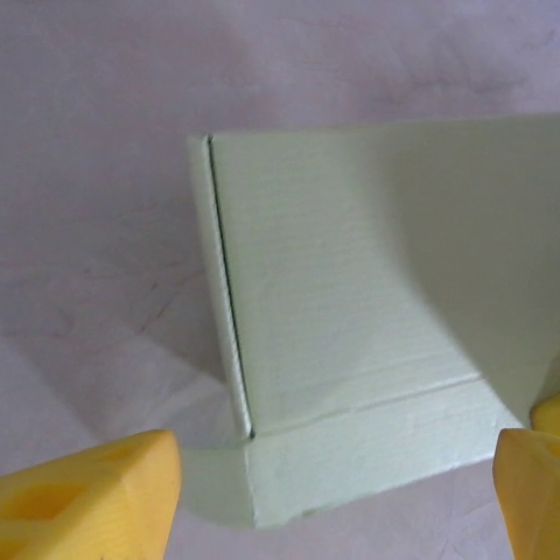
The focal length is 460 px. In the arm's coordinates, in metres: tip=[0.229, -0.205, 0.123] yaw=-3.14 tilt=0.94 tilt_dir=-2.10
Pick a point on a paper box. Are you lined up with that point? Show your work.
Paper box: at (398, 265)
Spot straight below the gripper: (178, 444)
Gap right in the picture ≈ 0.048 m
Gap up in the picture ≈ 0.059 m
Picture right, in the arm's axes = (cos(yaw), sin(yaw)) = (cos(-3.14), sin(-3.14)) = (-1.000, -0.002)
Picture up, in the arm's axes = (-sin(yaw), cos(yaw)) = (0.002, -1.000)
Move = gap right * picture right + gap up * picture up = 0.048 * (-1.000, -0.002) + 0.059 * (0.002, -1.000) = (-0.048, -0.059) m
Goal = tip + move = (0.229, -0.205) + (-0.048, -0.059) = (0.181, -0.264) m
Length of the move = sqrt((-0.048)^2 + (-0.059)^2) = 0.076 m
Lined up (within 0.02 m)? 0.076 >= 0.02, so no
